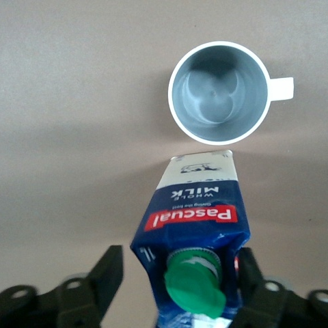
<question>Robot self-check: advance 0.12 m in gripper direction; still short of the cup at (220, 91)? Return a boolean.</question>
<answer>true</answer>
<question>Aligning with the milk at (195, 225). Lateral correction? Vertical correction in metres?</question>
<answer>0.009 m right; 0.033 m up</answer>
<question>which way to nudge the arm for the cup at (220, 91), left or right</question>
<answer>right</answer>
<question>How far is the cup at (220, 91) displaced vertically from the end effector's aim, in the end effector frame in metres?</question>
<answer>0.135 m up</answer>
